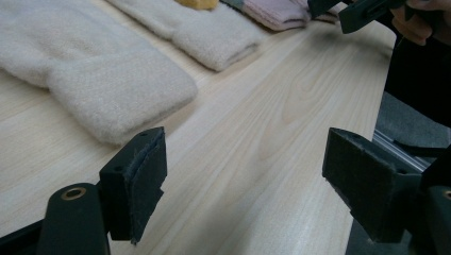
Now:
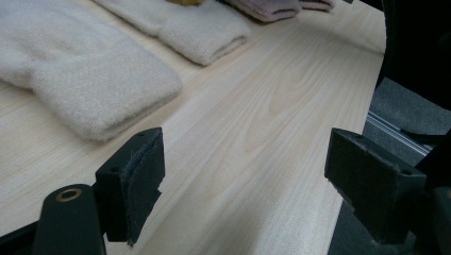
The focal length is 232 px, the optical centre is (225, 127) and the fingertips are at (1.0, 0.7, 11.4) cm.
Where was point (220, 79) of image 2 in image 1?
[233, 85]
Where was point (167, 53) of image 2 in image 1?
[181, 57]
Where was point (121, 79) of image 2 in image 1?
[139, 82]
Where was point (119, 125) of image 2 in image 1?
[137, 129]
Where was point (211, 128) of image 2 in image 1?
[225, 135]
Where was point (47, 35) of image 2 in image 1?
[65, 34]
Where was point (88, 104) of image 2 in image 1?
[107, 107]
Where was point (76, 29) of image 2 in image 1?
[93, 29]
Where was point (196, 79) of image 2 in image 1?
[209, 84]
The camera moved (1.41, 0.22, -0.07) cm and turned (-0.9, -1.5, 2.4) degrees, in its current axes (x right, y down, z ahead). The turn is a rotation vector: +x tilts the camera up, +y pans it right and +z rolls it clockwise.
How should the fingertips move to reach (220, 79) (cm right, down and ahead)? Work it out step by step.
Match in image 1: (233, 85)
Lens distortion: small
With the camera's turn undone = (233, 85) rotated by (0.9, 1.5, -2.4) degrees = (237, 81)
Shift in x = 237 - 220 = 17 px
Pixels from centre = 237 - 225 = 12 px
Depth = (focal length * move right - pixels from centre * move ahead) / shift = (232 * 1.41 - 12 * (-0.07)) / 17 = (327.12 - (-0.84)) / 17 = 327.96 / 17 = 19.3 cm
Right of the camera = (x - centre x) * depth / focal length = (220 - 225) * 19.3 / 232 = -0.4 cm
Down from the camera = (y - centre y) * depth / focal length = (79 - 127) * 19.3 / 232 = -4.0 cm
Offset = (right, down, depth) - fingertips = (-0.4, -4.0, 19.3) - (1.0, 0.7, 11.4) = (-1.4, -4.7, 7.9) cm
If I closed now, would that point be between the fingertips? no
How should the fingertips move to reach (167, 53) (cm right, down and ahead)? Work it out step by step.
Match in image 1: (181, 57)
Lens distortion: small
With the camera's turn undone = (181, 57) rotated by (0.9, 1.5, -2.4) degrees = (184, 55)
Shift in x = 184 - 167 = 17 px
Pixels from centre = 184 - 225 = -41 px
Depth = (focal length * move right - pixels from centre * move ahead) / shift = (232 * 1.41 - (-41) * (-0.07)) / 17 = (327.12 - 2.87) / 17 = 324.25 / 17 = 19.1 cm
Right of the camera = (x - centre x) * depth / focal length = (167 - 225) * 19.1 / 232 = -4.8 cm
Down from the camera = (y - centre y) * depth / focal length = (53 - 127) * 19.1 / 232 = -6.1 cm
Offset = (right, down, depth) - fingertips = (-4.8, -6.1, 19.1) - (1.0, 0.7, 11.4) = (-5.8, -6.8, 7.7) cm
If I closed now, would that point be between the fingertips? no
